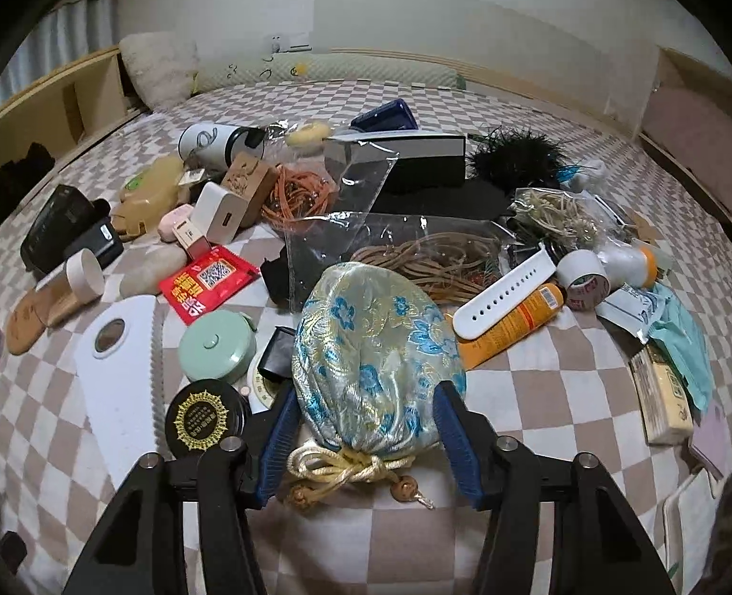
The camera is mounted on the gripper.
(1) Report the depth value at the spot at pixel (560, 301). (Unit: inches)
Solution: 7.1 inches.
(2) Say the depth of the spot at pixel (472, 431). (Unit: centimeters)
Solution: 7.8 centimeters.
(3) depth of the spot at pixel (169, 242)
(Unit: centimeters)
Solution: 24.3 centimeters.
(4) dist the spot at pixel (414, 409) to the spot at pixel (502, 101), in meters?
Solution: 1.000 meters.
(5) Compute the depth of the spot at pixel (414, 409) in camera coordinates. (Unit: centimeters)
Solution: 10.2 centimeters.
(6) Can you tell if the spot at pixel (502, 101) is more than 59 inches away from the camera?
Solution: Nope.
